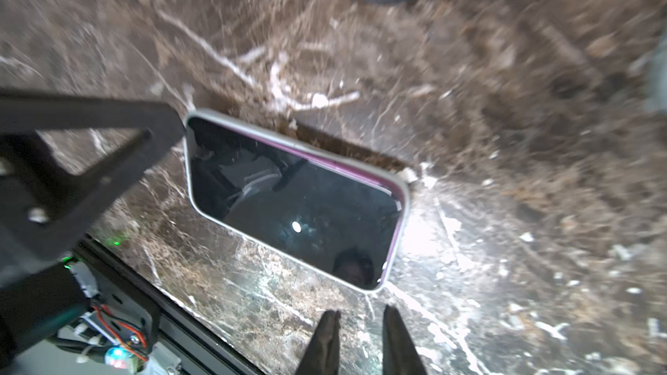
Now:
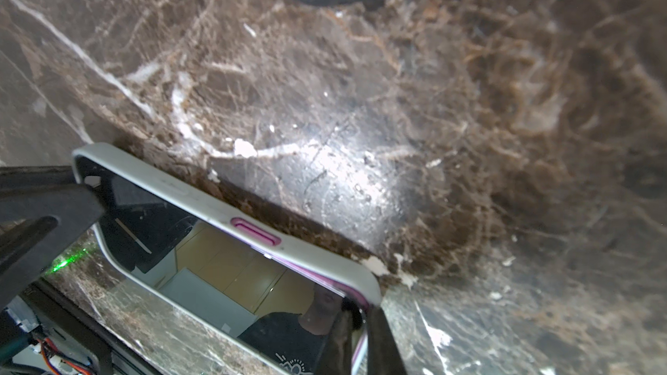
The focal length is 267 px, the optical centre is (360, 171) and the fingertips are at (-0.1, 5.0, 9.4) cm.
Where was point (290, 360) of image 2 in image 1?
[342, 263]
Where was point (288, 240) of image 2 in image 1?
[348, 160]
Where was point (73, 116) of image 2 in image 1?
[185, 92]
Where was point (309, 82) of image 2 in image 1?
[369, 51]
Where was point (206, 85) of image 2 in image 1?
[298, 59]
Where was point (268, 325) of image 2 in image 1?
[326, 234]
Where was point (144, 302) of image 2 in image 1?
[208, 251]
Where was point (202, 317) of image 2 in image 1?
[268, 244]
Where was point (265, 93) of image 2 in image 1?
[339, 61]
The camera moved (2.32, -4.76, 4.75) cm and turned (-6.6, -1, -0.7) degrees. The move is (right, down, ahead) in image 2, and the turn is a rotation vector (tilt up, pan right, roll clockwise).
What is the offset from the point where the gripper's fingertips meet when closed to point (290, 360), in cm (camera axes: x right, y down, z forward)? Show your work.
In image 1: (342, 263)
Lens distortion: small
With the camera's turn undone = (342, 263) rotated by (6.6, 1, 0.7) degrees = (346, 230)
Shift in y = 230 - 360 = -130 px
Pixels from centre = 230 - 171 = 59 px
Depth = (focal length * move down - pixels from centre * move ahead) / shift = (267 * (-4.76) - 59 * 4.75) / (-130) = (-1270.92 - 280.25) / (-130) = -1551.17 / (-130) = 11.9 cm
Right of the camera ~ -3.2 cm
Down from the camera ~ 7.9 cm
From the fingertips = (right, down, depth) - fingertips = (-3.2, 7.9, 11.9) - (-0.1, 5.0, 9.4) = (-3.1, 2.9, 2.5) cm
Would the fingertips close on that exact spot? no
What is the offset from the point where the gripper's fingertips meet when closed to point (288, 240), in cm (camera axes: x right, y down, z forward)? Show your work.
In image 1: (348, 160)
Lens distortion: small
With the camera's turn undone = (348, 160) rotated by (6.6, 1, 0.7) degrees = (353, 129)
Shift in y = 129 - 240 = -111 px
Pixels from centre = 129 - 171 = -42 px
Depth = (focal length * move down - pixels from centre * move ahead) / shift = (267 * (-4.76) - (-42) * 4.75) / (-111) = (-1270.92 - (-199.5)) / (-111) = -1071.42 / (-111) = 9.7 cm
Right of the camera ~ -2.6 cm
Down from the camera ~ 2.3 cm
From the fingertips = (right, down, depth) - fingertips = (-2.6, 2.3, 9.7) - (-0.1, 5.0, 9.4) = (-2.5, -2.7, 0.3) cm
Would the fingertips close on that exact spot? no
